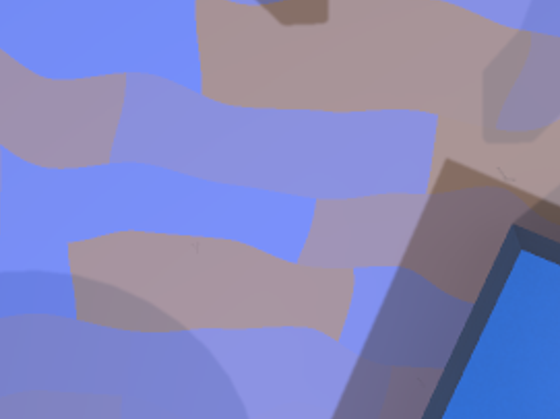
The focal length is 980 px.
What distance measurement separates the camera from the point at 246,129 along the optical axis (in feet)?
0.636

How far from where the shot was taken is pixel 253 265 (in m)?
0.200

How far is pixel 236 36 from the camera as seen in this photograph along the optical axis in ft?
0.623

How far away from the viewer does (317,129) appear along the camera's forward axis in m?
0.192

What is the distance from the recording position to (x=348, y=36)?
0.187 meters

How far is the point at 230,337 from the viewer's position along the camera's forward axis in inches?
8.06

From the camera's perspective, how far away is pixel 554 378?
6.99 inches

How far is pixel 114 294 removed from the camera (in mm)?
206
